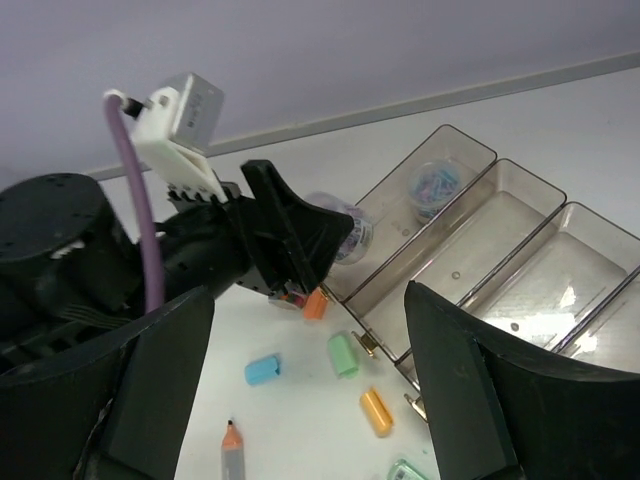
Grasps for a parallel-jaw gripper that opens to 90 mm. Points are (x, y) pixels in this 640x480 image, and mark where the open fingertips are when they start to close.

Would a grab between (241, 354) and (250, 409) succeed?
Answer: No

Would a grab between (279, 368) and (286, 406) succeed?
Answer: No

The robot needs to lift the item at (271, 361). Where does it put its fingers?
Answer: [[262, 354], [268, 390]]

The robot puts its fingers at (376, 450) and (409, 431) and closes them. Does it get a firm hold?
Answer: No

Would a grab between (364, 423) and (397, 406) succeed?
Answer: Yes

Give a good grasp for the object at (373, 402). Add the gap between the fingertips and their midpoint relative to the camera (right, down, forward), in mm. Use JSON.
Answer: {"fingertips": [[361, 421], [395, 399]], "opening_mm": 41, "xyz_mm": [57, 168, 393]}

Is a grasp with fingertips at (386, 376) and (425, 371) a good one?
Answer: Yes

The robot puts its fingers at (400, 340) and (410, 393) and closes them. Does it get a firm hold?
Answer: Yes

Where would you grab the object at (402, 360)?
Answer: [[386, 376], [426, 366]]

